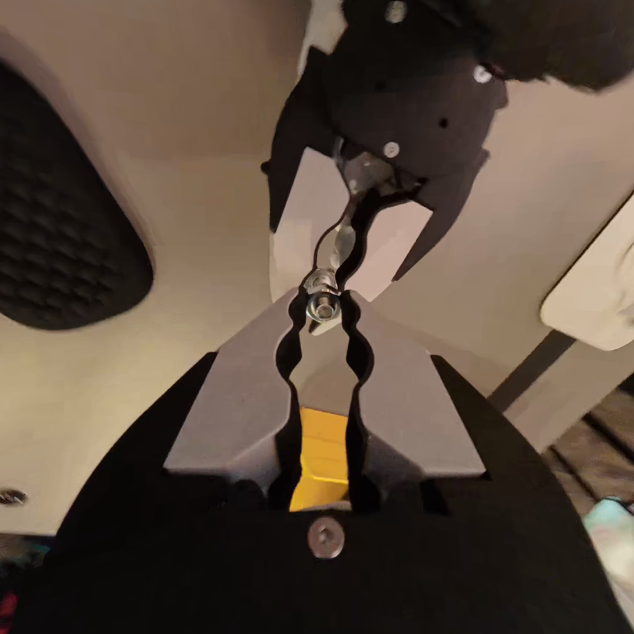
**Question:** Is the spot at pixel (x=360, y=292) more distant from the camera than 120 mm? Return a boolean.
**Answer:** True

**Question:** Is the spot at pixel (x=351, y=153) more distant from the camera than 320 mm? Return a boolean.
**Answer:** False

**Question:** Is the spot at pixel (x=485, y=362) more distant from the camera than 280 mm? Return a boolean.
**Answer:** True

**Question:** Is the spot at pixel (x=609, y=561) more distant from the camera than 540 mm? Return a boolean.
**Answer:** True

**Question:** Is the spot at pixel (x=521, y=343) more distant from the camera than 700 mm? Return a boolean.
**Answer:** False

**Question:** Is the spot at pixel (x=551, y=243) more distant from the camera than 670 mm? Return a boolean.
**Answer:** False

